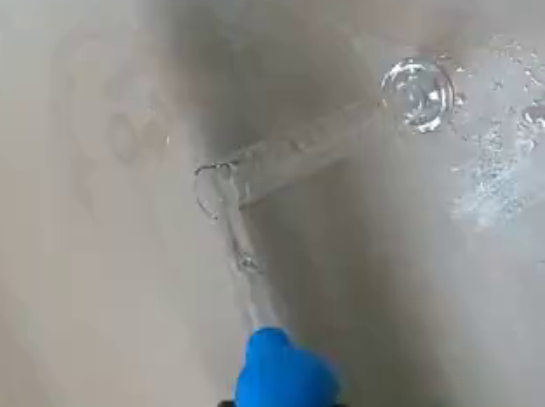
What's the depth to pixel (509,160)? About 49.5 cm.
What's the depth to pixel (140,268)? About 82.8 cm.
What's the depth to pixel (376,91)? About 54.5 cm.
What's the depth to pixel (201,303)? About 77.9 cm.
